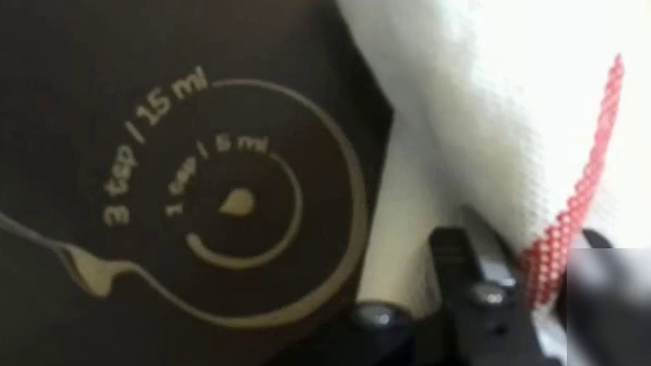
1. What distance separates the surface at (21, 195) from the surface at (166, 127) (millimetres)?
37
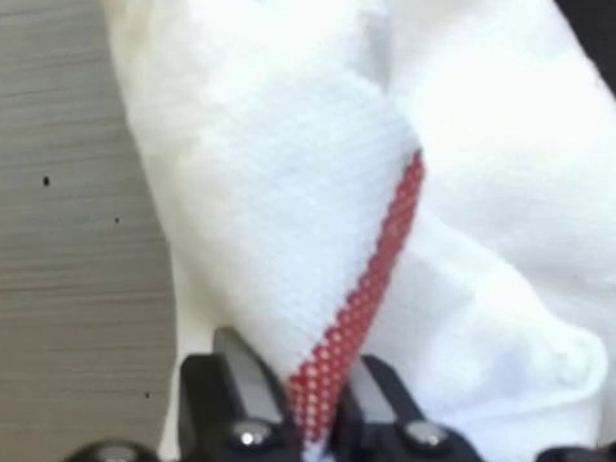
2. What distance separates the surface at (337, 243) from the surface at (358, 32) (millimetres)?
35
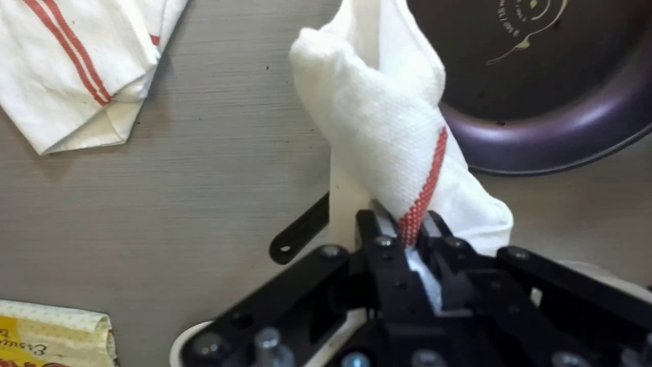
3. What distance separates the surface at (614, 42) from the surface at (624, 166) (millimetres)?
143
